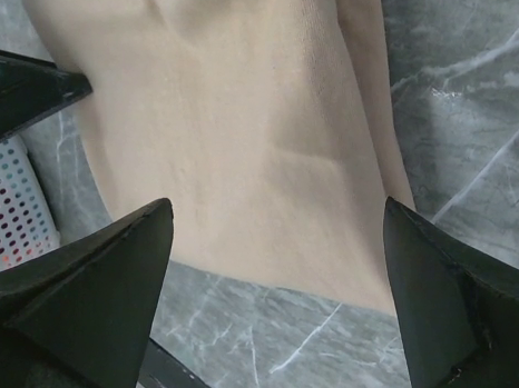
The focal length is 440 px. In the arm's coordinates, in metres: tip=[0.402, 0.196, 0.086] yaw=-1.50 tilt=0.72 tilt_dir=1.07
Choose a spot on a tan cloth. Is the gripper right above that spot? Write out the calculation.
Tan cloth: at (217, 12)
Spot straight below the gripper: (320, 175)
Gap right in the image ≈ -0.053 m
Gap up in the image ≈ 0.054 m
Image right, in the arm's axes = (cos(yaw), sin(yaw)) = (cos(-1.50), sin(-1.50)) = (0.071, -0.997)
Image up, in the arm's axes = (-sin(yaw), cos(yaw)) = (0.997, 0.071)
Move = gap right × image right + gap up × image up = -0.053 × (0.071, -0.997) + 0.054 × (0.997, 0.071) = (0.050, 0.057) m
New position = tip + move = (0.402, 0.196) + (0.050, 0.057) = (0.452, 0.253) m
Distance to move = √(0.050² + 0.057²) = 0.076 m
Lined up (within 0.02 m)? 0.076 ≥ 0.02, so no
